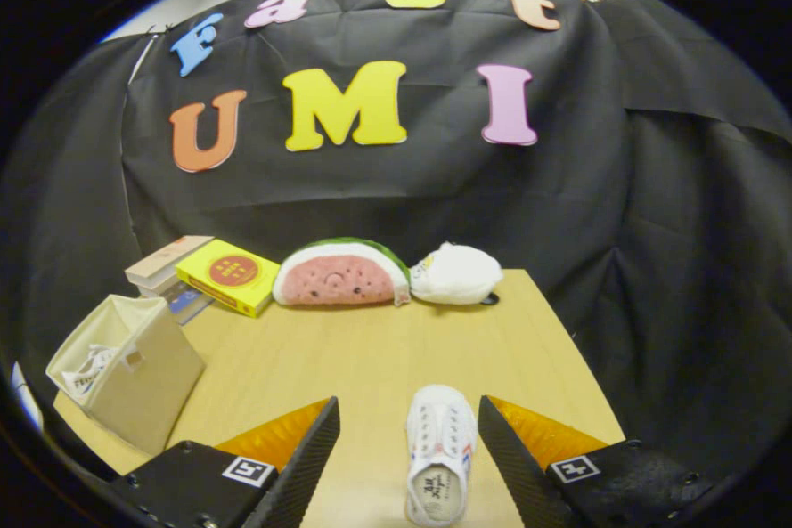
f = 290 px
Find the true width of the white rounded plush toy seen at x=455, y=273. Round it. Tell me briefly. Looks like 0.19 m.
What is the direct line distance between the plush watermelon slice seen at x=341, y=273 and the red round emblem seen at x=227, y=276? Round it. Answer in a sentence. That's roughly 0.30 m.
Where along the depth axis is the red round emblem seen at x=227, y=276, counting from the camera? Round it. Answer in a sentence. It's roughly 0.58 m from the lens.
